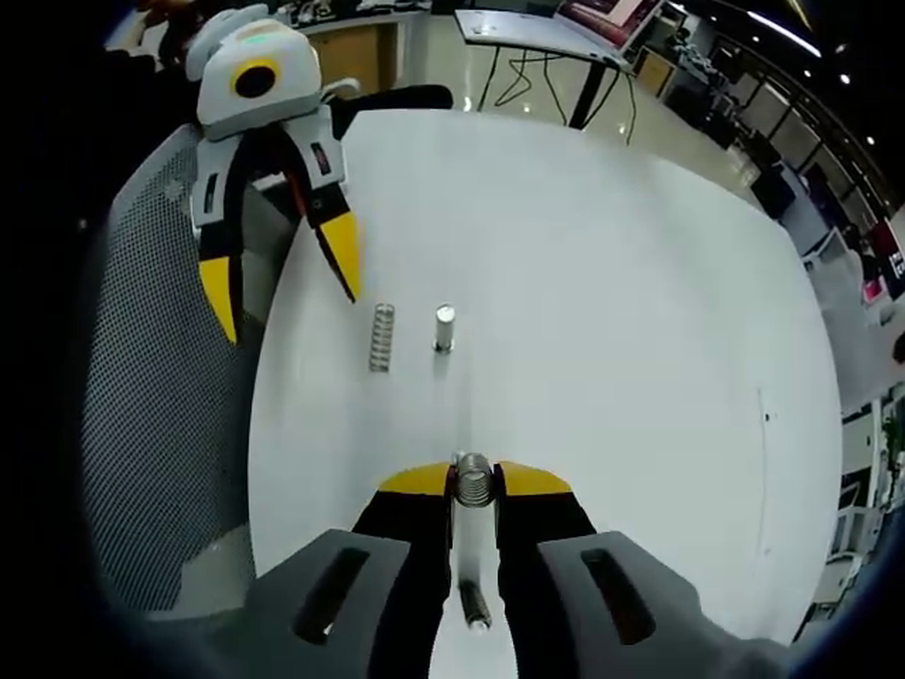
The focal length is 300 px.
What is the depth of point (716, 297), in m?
0.29
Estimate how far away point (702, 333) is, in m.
0.27
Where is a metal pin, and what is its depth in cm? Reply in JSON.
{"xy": [444, 340], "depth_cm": 21.2}
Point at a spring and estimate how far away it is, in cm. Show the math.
Pixel: (385, 311)
Edge pixels: (378, 372), (384, 304)
Apparent size = √((384 - 378)² + (372 - 304)²) = 68 px
Physical size ≈ 5.5 cm
Distance = focal length × physical size / apparent size = 300 × 5.5 / 68 = 24.3 cm
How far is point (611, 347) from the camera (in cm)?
24.9
